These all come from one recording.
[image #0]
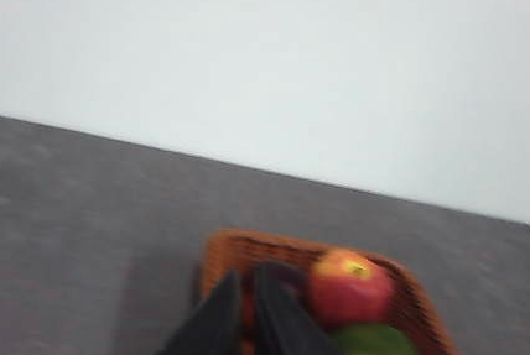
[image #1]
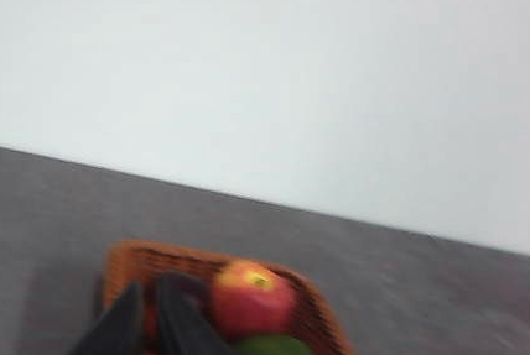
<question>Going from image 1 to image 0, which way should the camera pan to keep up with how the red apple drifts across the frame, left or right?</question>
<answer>right</answer>
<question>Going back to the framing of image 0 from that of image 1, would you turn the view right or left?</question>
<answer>left</answer>
